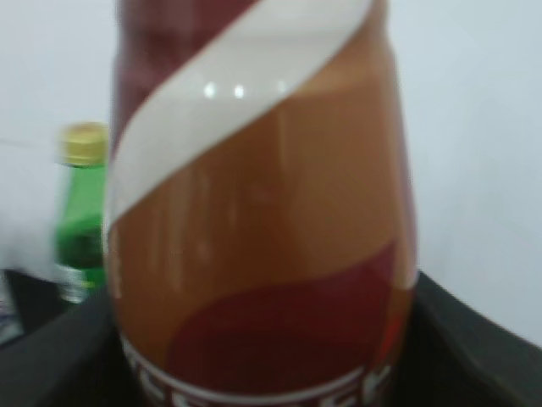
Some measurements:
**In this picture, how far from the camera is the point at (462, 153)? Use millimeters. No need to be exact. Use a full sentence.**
The distance between the lens and the point at (462, 153) is 355 millimeters.

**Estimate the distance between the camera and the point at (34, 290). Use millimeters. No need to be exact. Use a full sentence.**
The point at (34, 290) has a depth from the camera of 371 millimeters.

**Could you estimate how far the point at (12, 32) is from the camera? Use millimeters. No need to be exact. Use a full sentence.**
The depth of the point at (12, 32) is 388 millimeters.

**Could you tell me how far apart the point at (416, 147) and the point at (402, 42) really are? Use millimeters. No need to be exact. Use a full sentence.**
The real-world distance between the point at (416, 147) and the point at (402, 42) is approximately 88 millimeters.

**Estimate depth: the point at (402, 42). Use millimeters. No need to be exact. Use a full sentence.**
Measured from the camera, the point at (402, 42) is 332 millimeters away.

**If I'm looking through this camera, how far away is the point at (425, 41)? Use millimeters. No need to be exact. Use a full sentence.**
Measured from the camera, the point at (425, 41) is 328 millimeters away.

